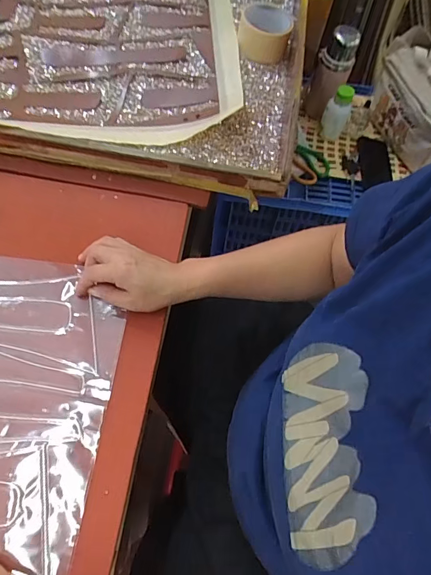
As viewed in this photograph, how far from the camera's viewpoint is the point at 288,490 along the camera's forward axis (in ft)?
1.036

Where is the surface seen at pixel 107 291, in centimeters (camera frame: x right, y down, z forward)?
(-12.5, 0.4, 46.2)

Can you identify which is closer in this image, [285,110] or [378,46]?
[285,110]

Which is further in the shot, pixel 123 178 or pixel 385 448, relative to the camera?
pixel 123 178

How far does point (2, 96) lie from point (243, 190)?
1.307 ft

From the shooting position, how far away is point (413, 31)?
0.893 m

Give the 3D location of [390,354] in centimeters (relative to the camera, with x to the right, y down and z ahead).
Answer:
(11.9, 4.5, 27.2)

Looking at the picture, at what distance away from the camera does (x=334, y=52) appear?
0.871m

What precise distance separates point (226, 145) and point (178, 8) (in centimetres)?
33.2

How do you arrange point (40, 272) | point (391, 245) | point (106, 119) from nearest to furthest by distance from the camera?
1. point (391, 245)
2. point (40, 272)
3. point (106, 119)

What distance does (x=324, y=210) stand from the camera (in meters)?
0.946

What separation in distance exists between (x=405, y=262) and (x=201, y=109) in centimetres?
44.6

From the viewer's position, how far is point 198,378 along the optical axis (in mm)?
559

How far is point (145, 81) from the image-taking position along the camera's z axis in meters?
0.637

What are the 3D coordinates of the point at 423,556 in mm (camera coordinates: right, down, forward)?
(107, 138, 205)

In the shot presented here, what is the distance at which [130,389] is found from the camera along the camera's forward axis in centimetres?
44.1

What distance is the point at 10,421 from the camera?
418mm

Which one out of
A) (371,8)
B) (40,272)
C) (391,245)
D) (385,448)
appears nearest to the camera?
(385,448)

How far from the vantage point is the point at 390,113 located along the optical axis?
0.944m

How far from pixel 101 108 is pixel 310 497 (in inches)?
23.08

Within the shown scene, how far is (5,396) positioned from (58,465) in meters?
0.096

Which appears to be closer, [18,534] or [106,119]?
[18,534]

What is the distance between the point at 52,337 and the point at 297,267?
297 mm
